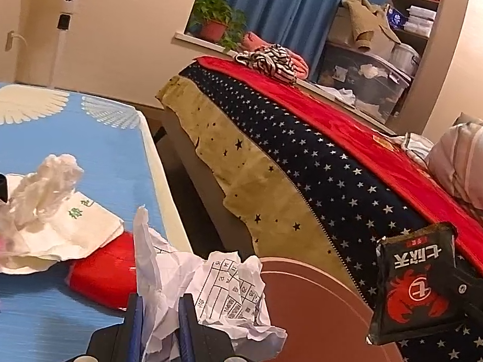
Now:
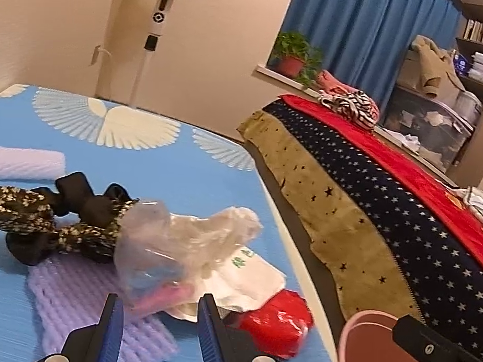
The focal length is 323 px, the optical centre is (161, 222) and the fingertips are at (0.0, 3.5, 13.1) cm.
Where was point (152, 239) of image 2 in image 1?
out of view
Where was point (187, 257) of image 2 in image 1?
[6, 210]
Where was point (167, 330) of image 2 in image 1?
out of view
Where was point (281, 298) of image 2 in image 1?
[119, 245]
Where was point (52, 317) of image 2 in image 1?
out of view
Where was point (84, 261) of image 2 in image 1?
out of view
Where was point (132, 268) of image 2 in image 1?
out of view
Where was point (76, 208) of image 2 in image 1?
out of view
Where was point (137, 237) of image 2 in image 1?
out of view
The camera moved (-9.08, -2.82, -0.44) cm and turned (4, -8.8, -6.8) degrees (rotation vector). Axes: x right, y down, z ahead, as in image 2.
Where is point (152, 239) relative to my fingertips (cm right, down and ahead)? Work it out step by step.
Match in image 1: out of view, so can't triangulate
Depth ≈ 18.1 cm
Right of the camera = (x - centre x) × depth / focal length = (152 - 161) × 18.1 / 323 = -0.5 cm
Down from the camera = (y - centre y) × depth / focal length = (239 - 222) × 18.1 / 323 = 1.0 cm
Offset = (right, down, depth) - fingertips = (-0.5, 1.0, 18.1) - (0.0, 3.5, 13.1) = (-0.5, -2.5, 5.0) cm
Between the fingers? no
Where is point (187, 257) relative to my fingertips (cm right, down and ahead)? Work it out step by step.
Match in image 1: (6, 210)
Lens distortion: too large to triangulate
Depth ≈ 20.2 cm
Right of the camera = (x - centre x) × depth / focal length = (187 - 161) × 20.2 / 323 = 1.6 cm
Down from the camera = (y - centre y) × depth / focal length = (257 - 222) × 20.2 / 323 = 2.2 cm
Offset = (right, down, depth) - fingertips = (1.6, 2.2, 20.2) - (0.0, 3.5, 13.1) = (1.6, -1.3, 7.1) cm
Between the fingers? no
